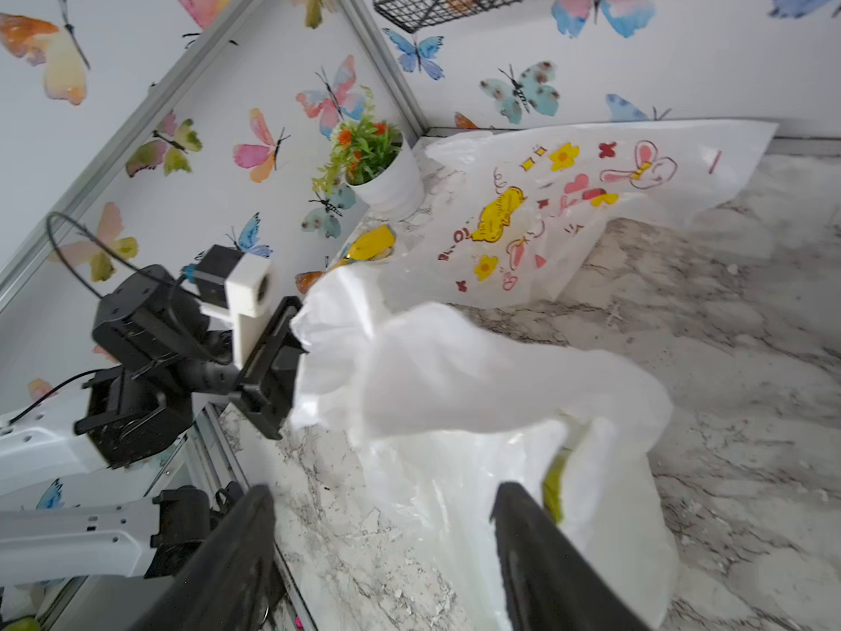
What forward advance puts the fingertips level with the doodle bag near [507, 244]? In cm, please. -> 38.5
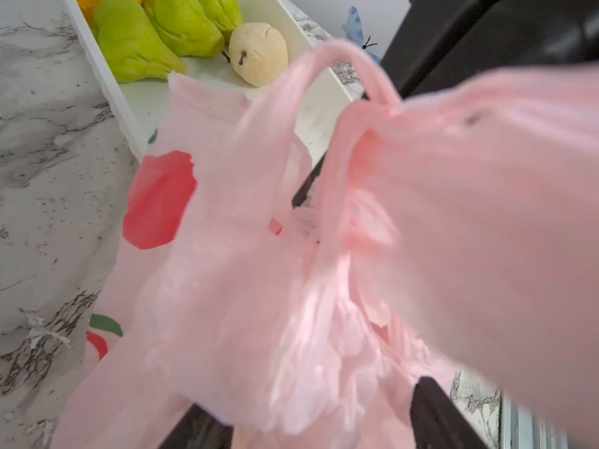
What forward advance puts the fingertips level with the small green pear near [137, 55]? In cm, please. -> 27.8
